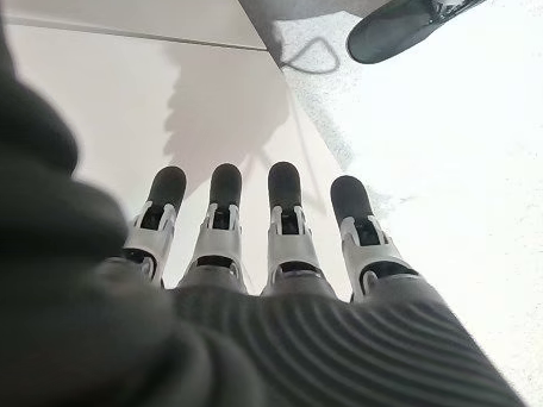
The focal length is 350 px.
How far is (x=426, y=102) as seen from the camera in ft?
1.59

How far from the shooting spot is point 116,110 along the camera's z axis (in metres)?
0.16

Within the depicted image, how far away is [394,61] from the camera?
1.560 feet

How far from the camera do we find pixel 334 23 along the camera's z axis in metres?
0.47

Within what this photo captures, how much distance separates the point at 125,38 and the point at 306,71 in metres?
0.35

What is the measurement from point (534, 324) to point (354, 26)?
488 millimetres

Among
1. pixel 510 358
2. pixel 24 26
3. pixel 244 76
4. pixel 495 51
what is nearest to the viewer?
pixel 24 26

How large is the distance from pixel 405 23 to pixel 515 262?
0.36 metres

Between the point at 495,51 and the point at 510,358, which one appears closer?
the point at 495,51

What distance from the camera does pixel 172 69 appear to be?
0.709 ft

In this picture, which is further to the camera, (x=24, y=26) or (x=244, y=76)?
(x=244, y=76)

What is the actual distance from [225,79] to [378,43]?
25.6cm

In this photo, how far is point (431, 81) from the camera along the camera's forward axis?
0.48 metres

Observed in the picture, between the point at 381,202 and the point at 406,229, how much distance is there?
0.05m

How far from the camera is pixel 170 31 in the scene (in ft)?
0.77

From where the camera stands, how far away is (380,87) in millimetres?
490

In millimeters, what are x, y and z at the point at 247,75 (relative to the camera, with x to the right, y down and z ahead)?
(-24, -125, 337)

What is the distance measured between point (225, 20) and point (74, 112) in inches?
10.28

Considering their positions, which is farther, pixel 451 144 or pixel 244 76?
pixel 451 144

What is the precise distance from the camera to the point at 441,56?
0.46 meters

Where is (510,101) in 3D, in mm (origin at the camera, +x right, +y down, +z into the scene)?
(292, -127, 467)

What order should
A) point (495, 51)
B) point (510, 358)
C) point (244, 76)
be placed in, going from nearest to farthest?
point (244, 76), point (495, 51), point (510, 358)

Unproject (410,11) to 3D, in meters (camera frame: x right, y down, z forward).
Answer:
(0.161, -0.225, 0.423)
